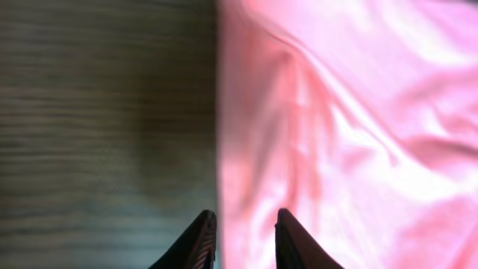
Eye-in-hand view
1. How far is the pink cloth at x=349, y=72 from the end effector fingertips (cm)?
13.5 centimetres
